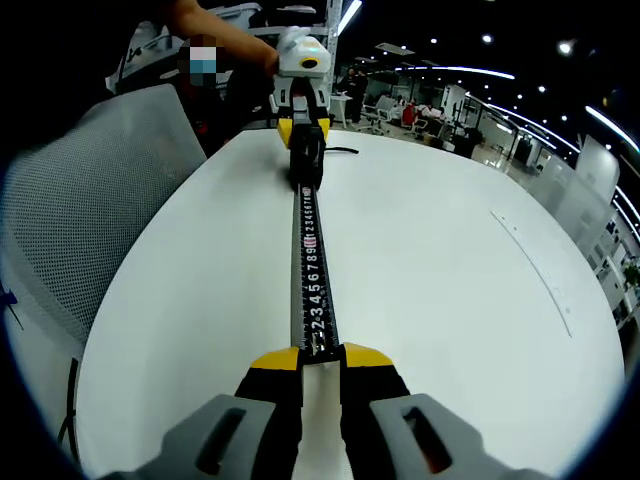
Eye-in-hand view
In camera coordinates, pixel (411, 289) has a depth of 17.6 centimeters.
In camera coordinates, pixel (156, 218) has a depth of 21.6 centimeters.
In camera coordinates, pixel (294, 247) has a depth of 19.7 centimeters.
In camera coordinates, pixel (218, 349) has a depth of 12.1 centimeters.
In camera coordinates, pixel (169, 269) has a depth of 16.3 centimeters.
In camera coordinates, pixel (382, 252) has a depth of 20.9 centimeters.
